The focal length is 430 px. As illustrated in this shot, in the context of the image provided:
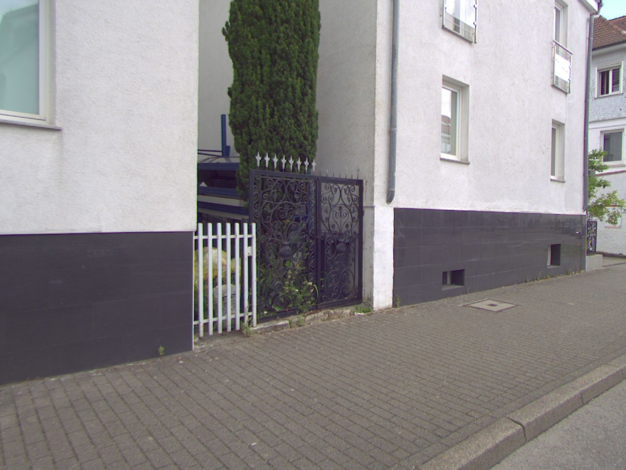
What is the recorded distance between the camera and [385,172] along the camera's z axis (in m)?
6.36

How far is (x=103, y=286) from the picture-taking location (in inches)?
153

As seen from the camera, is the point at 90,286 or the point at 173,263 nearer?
the point at 90,286

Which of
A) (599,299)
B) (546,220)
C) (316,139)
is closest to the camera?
(316,139)

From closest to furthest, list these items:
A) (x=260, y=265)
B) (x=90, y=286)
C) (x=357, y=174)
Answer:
(x=90, y=286) < (x=260, y=265) < (x=357, y=174)

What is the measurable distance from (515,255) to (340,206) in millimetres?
4749

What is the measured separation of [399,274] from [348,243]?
970mm

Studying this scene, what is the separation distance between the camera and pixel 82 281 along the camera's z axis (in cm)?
380

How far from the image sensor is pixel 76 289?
3.75 meters

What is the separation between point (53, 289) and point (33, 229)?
0.49 meters

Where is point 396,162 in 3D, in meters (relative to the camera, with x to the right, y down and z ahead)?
(1.28, -1.06, 6.49)

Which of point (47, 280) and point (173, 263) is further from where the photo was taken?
point (173, 263)

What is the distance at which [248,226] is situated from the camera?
16.5ft

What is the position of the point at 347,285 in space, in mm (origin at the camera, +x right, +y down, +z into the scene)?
(541, 752, 6724)

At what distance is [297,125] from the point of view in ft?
18.6

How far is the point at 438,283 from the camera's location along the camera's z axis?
7242 mm

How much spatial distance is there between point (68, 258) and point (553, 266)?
33.9 feet

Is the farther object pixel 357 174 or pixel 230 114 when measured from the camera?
pixel 357 174

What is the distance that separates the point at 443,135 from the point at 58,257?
6523mm

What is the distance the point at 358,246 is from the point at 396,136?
5.45 feet

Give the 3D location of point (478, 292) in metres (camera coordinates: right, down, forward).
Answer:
(3.06, 1.01, 7.87)

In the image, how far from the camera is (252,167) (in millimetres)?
5086

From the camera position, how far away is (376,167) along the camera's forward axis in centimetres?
625
